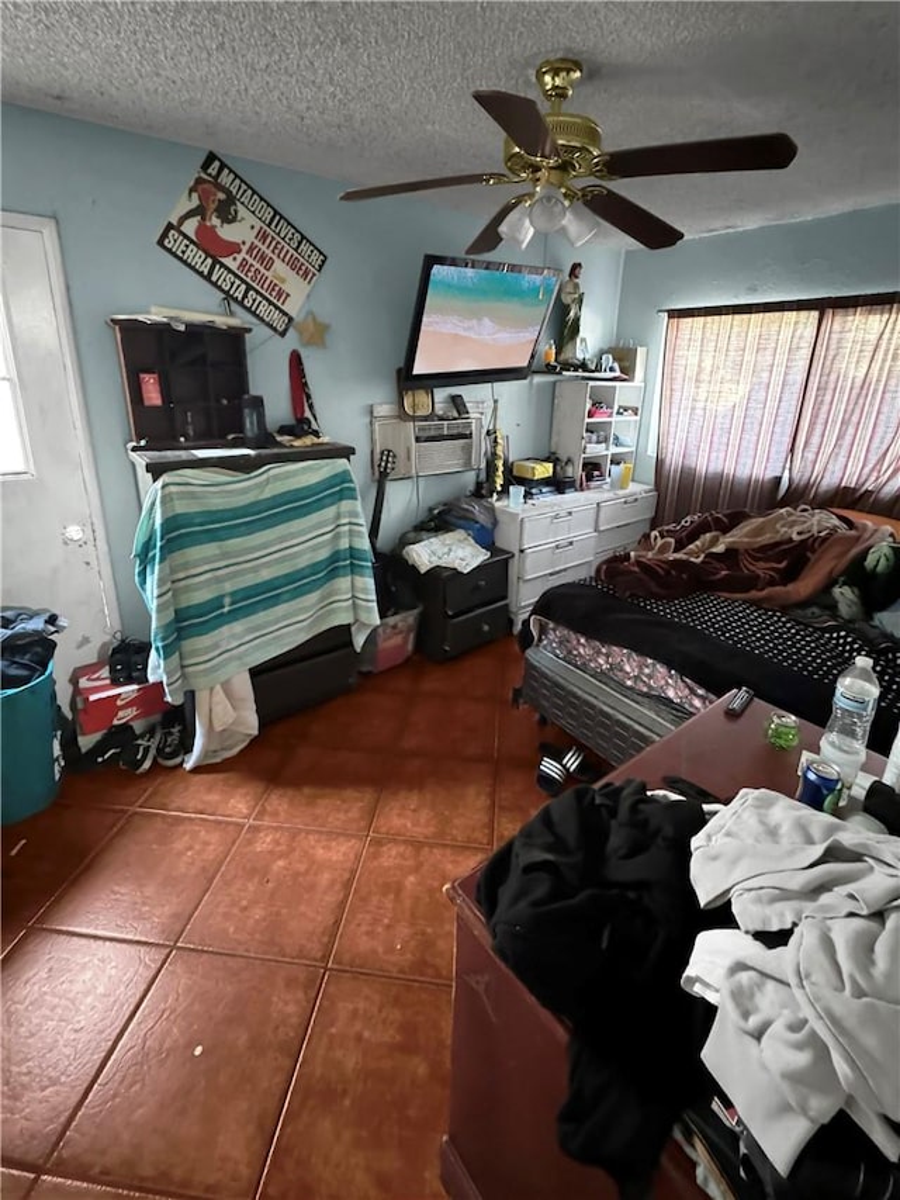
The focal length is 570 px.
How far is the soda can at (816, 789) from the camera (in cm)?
103.3
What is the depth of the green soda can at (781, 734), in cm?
131.9
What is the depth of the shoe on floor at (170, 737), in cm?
233.8
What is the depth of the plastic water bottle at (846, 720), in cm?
117.9
